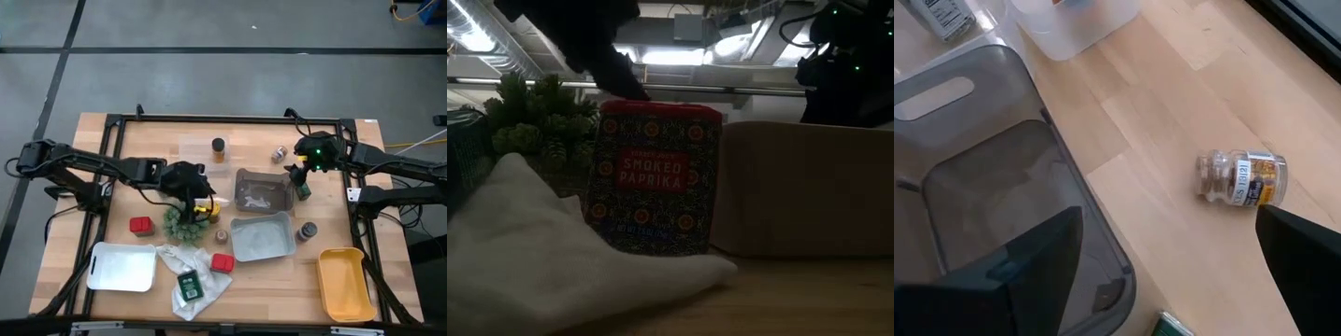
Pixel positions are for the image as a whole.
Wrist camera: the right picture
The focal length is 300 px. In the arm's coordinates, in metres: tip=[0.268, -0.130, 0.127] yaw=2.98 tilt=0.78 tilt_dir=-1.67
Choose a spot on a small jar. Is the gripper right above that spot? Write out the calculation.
Small jar: pixel (1242, 177)
Going straight down, the gripper lands at: (1164, 263)
Offset right in the picture ≈ 0.055 m
Offset up in the picture ≈ 0.052 m
Picture right, in the arm's axes = (cos(yaw), sin(yaw)) = (cos(2.98), sin(2.98)) = (-0.987, 0.161)
Picture up, in the arm's axes = (-sin(yaw), cos(yaw)) = (-0.161, -0.987)
Move = offset right × picture right + offset up × picture up = 0.055 × (-0.987, 0.161) + 0.052 × (-0.161, -0.987) = (-0.063, -0.042) m
Target = tip + move = (0.268, -0.130) + (-0.063, -0.042) = (0.205, -0.172) m
Distance to move = √((-0.063)² + (-0.042)²) = 0.076 m
Lined up (within 0.02 m)? 0.076 ≥ 0.02, so no
